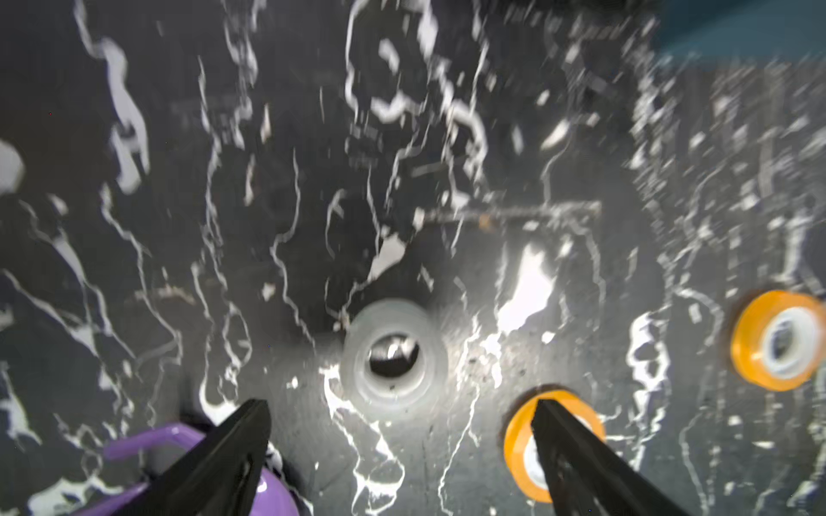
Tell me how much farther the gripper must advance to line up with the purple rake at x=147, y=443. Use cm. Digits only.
1.4

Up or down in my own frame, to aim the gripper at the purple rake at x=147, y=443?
down

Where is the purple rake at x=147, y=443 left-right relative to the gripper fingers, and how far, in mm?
left 111

